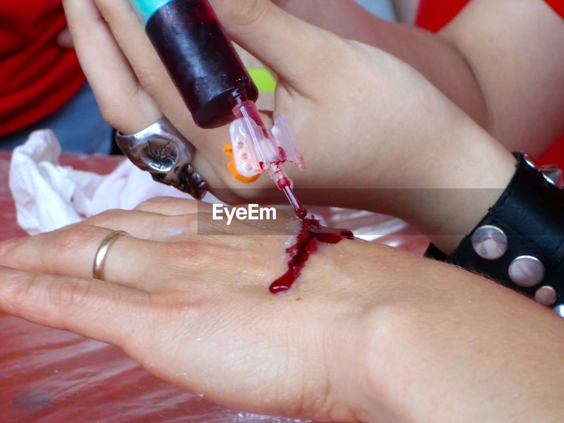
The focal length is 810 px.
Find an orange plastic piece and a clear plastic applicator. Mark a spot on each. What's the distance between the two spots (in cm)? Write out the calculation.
Orange plastic piece: pixel (233, 167), depth ≈ 33.2 cm
Clear plastic applicator: pixel (265, 150), depth ≈ 31.6 cm
Difference across the image ≈ 1.5 cm
Depth difference = 33.2 - 31.6 = 1.6 cm
Distance = sqrt(difference across the image^2 + depth difference^2) = sqrt(1.5^2 + 1.6^2) = 2.2 cm
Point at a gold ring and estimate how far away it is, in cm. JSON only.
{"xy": [104, 252], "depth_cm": 33.8}
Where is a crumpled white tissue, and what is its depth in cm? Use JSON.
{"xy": [72, 187], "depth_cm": 46.6}
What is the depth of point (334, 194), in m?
0.38
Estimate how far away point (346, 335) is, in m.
0.29
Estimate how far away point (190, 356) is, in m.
0.29
